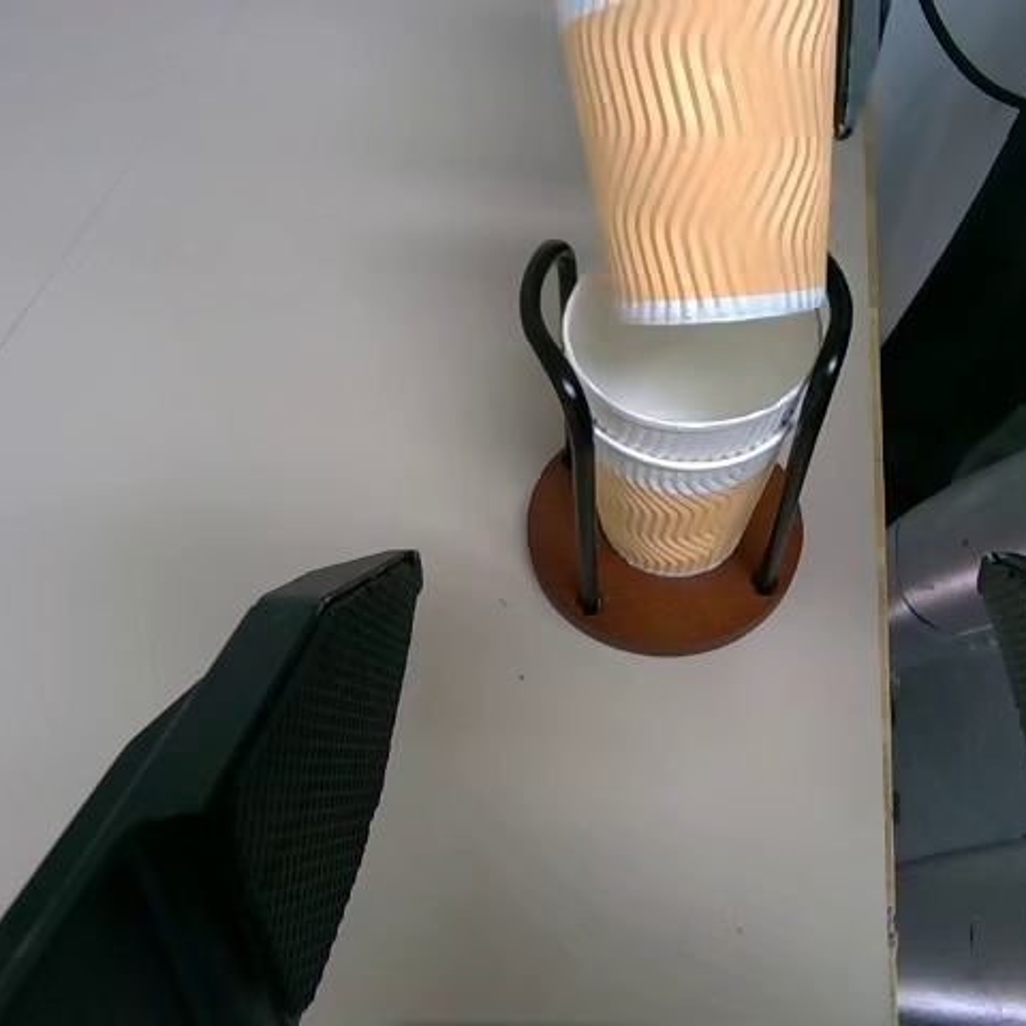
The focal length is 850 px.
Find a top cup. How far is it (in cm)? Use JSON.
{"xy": [702, 95], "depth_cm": 16.3}
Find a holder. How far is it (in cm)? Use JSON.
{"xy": [635, 610], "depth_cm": 30.6}
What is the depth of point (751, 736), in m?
0.292
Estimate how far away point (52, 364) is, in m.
0.384
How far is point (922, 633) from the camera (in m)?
0.594
